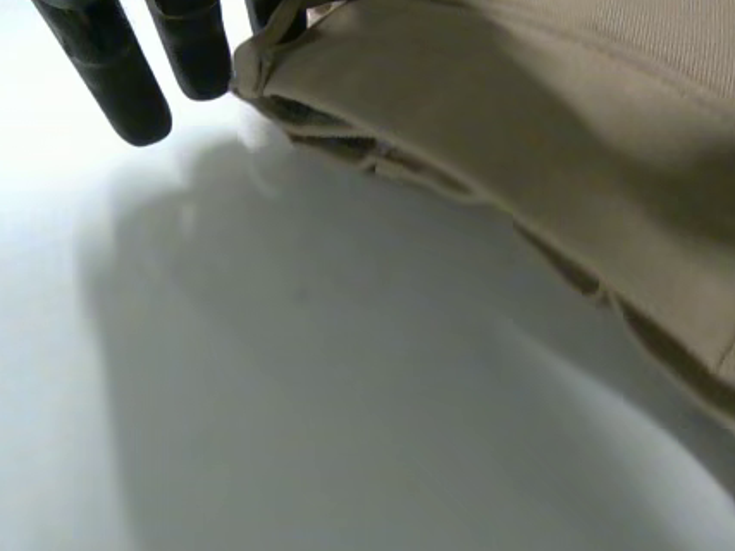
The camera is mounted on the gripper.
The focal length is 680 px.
1. Depth to pixel column 648, row 445, please. (in cm) Number only.
24.4
2. Estimate the distance from the camera to pixel column 247, row 222. (in cm) Number only.
34.1
3. So how far away from us is pixel column 327, row 222 in this picture? (in cm) Number only.
33.3
4. From the camera's point of view, is pixel column 336, row 267 or pixel column 634, row 157 farther away?
pixel column 336, row 267
5. Compare the depth of pixel column 475, row 272 and pixel column 656, row 214. Which is farther?
pixel column 475, row 272
